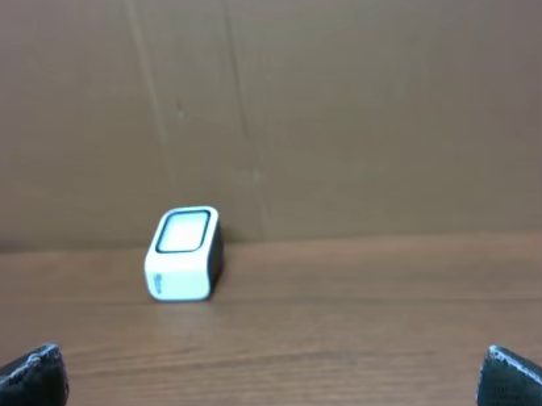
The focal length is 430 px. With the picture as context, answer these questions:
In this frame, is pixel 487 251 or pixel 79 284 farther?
pixel 79 284

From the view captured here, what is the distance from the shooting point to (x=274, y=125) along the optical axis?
64.2cm

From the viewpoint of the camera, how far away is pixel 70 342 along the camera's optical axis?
0.54m

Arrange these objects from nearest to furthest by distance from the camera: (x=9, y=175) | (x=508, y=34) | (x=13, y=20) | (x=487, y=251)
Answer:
(x=508, y=34)
(x=487, y=251)
(x=13, y=20)
(x=9, y=175)

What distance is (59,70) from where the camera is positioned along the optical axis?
0.68m

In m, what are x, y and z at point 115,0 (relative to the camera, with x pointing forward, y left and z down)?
(0.619, 0.225, -0.293)

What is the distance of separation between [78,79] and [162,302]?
14.98 inches

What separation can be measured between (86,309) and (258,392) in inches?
12.46

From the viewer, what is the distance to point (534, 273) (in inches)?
20.70

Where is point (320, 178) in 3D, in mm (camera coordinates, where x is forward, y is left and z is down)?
(658, -76, -38)

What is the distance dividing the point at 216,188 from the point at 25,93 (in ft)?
1.17

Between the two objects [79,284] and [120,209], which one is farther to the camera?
[120,209]

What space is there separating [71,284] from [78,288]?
0.03 metres

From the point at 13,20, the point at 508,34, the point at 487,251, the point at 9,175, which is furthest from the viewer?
the point at 9,175

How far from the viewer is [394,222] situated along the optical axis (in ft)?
2.17

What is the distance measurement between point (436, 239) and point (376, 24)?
31.7 centimetres

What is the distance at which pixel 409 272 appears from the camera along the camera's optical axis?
0.57 meters

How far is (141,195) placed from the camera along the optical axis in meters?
0.74

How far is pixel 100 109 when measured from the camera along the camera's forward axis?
27.22 inches

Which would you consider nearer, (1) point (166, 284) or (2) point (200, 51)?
(1) point (166, 284)

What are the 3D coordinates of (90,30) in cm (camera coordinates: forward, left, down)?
(64.4, 27.3, -26.0)

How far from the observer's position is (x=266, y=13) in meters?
0.58

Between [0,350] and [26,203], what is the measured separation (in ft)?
1.10
